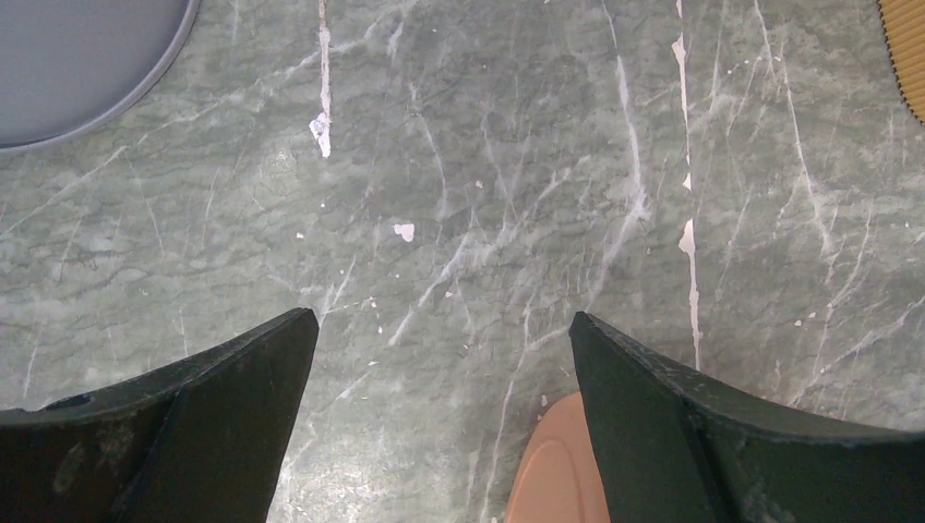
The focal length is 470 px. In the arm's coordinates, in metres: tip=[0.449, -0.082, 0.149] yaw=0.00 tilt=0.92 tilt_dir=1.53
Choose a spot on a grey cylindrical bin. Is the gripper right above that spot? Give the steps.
Grey cylindrical bin: pixel (87, 49)
Spot straight below the gripper: (440, 300)
Gap right in the picture ~ -0.202 m
Gap up in the picture ~ 0.141 m
Picture right, in the arm's axes = (cos(yaw), sin(yaw)) = (cos(0.00), sin(0.00)) = (1.000, 0.000)
Picture up, in the arm's axes = (-sin(yaw), cos(yaw)) = (0.000, 1.000)
Move = gap right * picture right + gap up * picture up = -0.202 * (1.000, 0.000) + 0.141 * (0.000, 1.000) = (-0.202, 0.141) m
Target = tip + move = (0.449, -0.082) + (-0.202, 0.141) = (0.247, 0.059) m
Length of the move = sqrt((-0.202)**2 + 0.141**2) = 0.246 m
Lined up (within 0.02 m)? 0.246 >= 0.02, so no
